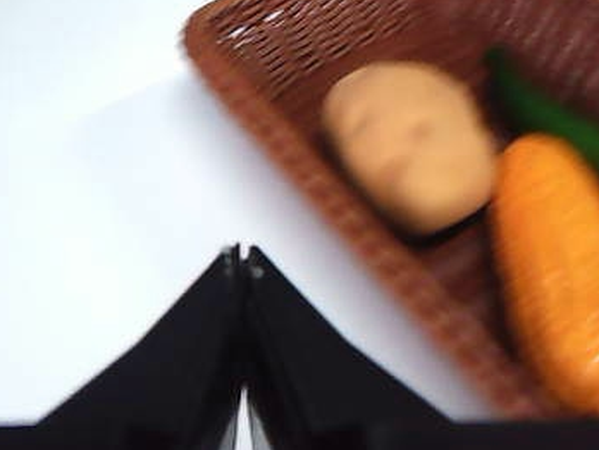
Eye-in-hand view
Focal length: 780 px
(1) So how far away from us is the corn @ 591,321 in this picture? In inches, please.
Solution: I'd say 10.9 inches.
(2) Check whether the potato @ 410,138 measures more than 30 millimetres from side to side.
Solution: yes
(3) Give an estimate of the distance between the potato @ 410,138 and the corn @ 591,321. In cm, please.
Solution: ~9.8 centimetres
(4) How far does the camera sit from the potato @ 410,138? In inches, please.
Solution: It's 13.1 inches away.
